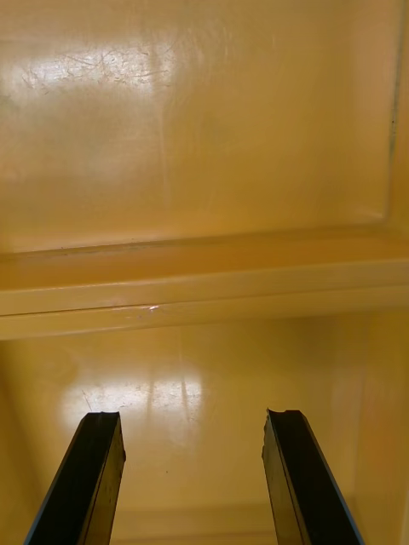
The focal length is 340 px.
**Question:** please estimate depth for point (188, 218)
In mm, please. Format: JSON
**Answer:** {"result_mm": 235}

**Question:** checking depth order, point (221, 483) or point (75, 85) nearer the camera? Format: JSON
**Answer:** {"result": "point (75, 85)"}

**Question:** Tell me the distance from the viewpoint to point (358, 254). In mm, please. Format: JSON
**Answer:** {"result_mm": 186}

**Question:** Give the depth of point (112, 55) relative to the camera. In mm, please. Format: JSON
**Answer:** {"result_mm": 204}

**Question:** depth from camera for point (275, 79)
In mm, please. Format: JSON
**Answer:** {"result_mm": 208}

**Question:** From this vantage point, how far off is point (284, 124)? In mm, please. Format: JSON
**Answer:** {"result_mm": 216}

